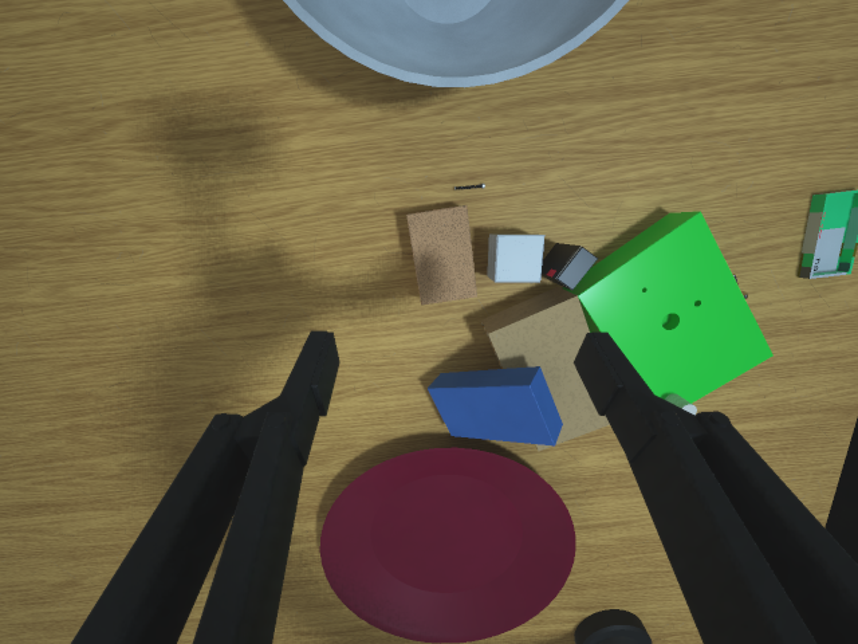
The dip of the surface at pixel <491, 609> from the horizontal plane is 24 deg.
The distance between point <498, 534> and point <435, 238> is 34.1cm.
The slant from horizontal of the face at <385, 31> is 51 deg.
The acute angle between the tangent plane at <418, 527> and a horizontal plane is 0 deg.
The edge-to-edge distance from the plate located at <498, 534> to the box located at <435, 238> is 14.3cm.
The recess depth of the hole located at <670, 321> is 1.0cm.
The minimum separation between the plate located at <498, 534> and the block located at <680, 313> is 11.8cm.
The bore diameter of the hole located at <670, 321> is 1.5cm.
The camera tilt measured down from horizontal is 74 deg.
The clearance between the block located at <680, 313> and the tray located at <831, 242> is 6.7cm.
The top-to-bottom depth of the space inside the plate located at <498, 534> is 2.2cm.
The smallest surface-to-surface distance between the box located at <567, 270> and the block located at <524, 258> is 0.6cm.
